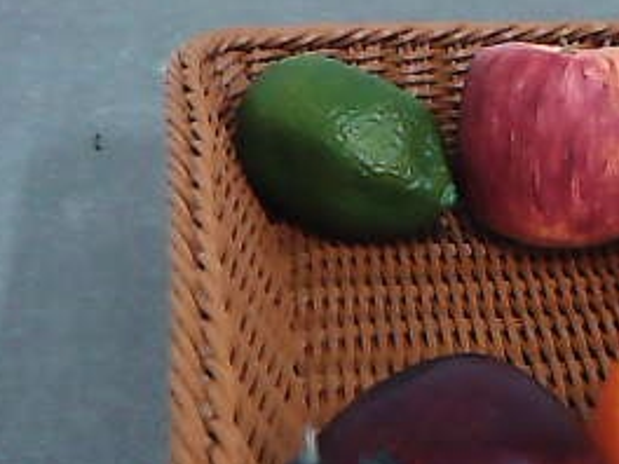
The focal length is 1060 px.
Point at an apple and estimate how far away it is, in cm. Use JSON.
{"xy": [563, 123], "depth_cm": 33.7}
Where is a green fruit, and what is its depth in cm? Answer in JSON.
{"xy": [338, 151], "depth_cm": 35.1}
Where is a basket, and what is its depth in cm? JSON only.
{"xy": [287, 317], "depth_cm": 33.4}
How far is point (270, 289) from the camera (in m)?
0.33
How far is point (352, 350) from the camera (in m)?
0.33
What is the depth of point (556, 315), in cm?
34.8
